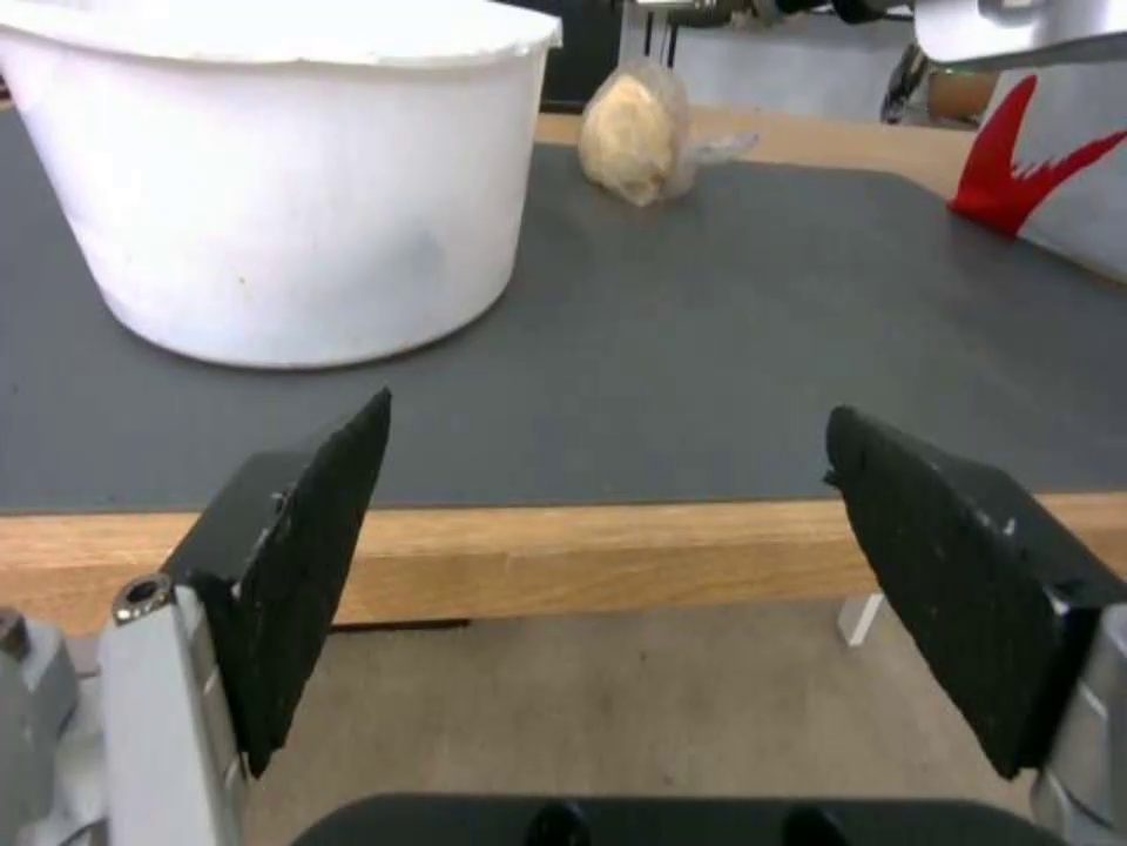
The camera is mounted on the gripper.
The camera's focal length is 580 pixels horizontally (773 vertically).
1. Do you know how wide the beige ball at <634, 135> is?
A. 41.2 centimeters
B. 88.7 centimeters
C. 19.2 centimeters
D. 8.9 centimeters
D
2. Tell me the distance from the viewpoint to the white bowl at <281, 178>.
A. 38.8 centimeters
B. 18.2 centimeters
B
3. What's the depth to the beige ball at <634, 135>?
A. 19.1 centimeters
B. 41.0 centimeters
B
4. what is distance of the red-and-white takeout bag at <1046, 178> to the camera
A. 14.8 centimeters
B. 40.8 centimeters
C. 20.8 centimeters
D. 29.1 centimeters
B
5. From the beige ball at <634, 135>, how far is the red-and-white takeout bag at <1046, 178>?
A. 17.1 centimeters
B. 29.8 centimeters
B
